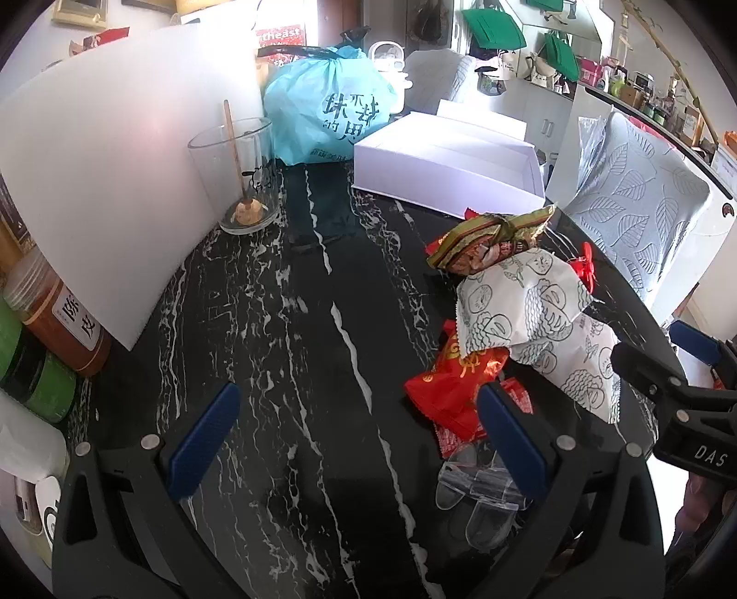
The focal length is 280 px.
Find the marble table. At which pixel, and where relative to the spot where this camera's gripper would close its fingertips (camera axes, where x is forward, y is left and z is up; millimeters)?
(286, 323), offset (82, 56, 13)

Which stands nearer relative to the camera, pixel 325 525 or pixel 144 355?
pixel 325 525

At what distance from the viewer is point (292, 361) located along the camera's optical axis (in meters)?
0.192

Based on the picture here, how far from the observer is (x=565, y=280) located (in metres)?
0.146

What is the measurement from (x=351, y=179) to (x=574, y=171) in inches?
65.86

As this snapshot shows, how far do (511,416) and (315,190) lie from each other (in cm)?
33.1

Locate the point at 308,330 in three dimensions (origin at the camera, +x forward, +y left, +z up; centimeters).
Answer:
(20.9, 3.8, -2.6)

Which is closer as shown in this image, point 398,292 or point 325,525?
point 325,525

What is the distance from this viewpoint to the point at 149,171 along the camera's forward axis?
18.4 centimetres

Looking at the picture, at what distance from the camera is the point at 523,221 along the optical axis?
0.185 m

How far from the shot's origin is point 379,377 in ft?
0.606

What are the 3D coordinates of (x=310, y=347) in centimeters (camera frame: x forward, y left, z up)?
(19.9, 3.5, -3.7)

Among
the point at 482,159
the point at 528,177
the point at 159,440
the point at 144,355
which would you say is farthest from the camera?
the point at 482,159

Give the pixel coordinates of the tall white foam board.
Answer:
(115, 184)

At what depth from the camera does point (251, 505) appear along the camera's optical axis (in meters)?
0.126

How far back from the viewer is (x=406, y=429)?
0.528 ft

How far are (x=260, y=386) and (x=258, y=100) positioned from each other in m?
0.367

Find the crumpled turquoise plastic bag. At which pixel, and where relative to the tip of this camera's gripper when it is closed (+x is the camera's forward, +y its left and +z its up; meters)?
[330, 108], offset (0.174, 0.037, 0.273)

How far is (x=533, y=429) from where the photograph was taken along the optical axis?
7.1 centimetres

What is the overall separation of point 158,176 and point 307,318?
19.5 centimetres
